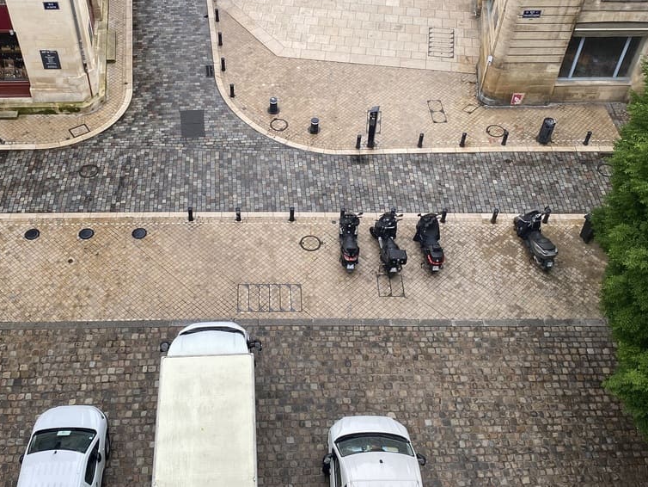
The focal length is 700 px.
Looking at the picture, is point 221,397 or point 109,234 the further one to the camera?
point 109,234

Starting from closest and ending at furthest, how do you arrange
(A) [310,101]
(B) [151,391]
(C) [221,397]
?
(C) [221,397]
(B) [151,391]
(A) [310,101]

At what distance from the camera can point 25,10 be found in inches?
1006

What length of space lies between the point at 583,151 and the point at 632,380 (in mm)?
14021

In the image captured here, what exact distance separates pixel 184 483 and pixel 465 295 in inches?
465

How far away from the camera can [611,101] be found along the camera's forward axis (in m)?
31.1

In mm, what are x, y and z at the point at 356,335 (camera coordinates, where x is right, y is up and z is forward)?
(996, -2897, 22551)

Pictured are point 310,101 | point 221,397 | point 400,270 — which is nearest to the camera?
point 221,397

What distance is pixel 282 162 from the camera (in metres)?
27.5

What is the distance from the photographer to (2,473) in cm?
1870

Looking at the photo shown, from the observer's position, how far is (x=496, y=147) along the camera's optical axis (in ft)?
94.5

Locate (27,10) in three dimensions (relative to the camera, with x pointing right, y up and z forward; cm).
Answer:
(-1130, 887, 2556)

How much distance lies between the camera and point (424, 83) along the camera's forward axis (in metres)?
31.5

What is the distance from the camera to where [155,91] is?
29946mm

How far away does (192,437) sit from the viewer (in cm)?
1659

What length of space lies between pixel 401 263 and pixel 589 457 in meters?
7.84

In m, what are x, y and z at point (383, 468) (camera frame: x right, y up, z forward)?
(1.41, -5.39, 17.23)

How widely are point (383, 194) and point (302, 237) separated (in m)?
3.88

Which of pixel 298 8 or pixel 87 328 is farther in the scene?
pixel 298 8

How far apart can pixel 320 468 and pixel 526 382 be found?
692cm

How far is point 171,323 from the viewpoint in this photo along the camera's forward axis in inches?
875

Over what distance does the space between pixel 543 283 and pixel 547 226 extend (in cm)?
277

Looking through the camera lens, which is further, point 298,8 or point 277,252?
point 298,8
